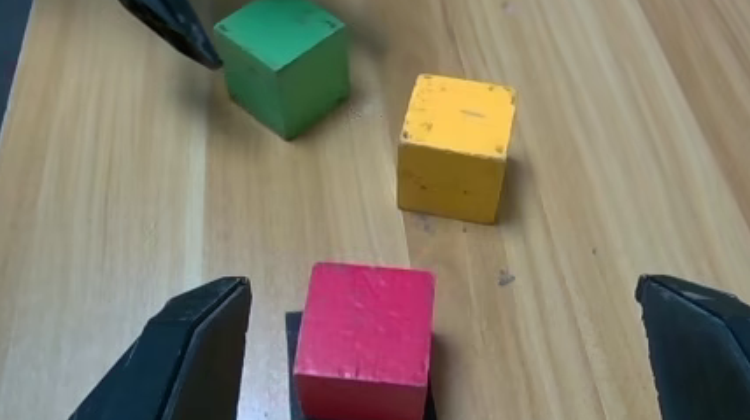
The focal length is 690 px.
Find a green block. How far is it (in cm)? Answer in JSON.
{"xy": [283, 46], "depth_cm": 27.5}
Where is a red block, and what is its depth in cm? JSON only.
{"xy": [360, 371], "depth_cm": 19.9}
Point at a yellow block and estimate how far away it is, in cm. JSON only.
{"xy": [454, 144], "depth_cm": 24.8}
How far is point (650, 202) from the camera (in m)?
0.282
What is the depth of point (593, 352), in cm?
24.4
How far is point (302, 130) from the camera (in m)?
0.302
